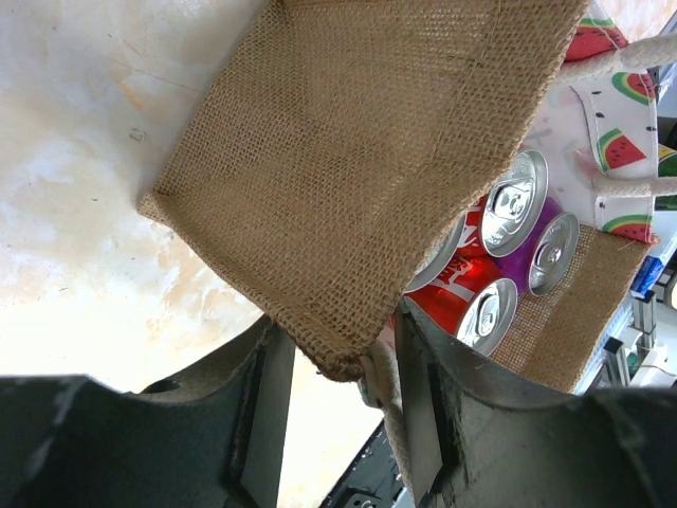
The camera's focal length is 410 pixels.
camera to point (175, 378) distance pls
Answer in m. Estimated at 0.080 m.
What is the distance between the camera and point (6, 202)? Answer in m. 0.168 m.
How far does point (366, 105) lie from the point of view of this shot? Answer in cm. About 14.5 cm.
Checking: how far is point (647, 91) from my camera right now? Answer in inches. 6.9 in from the camera.
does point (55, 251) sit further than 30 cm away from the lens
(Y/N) N.
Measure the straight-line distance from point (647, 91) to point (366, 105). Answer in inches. Roughly 5.0 in in a straight line.
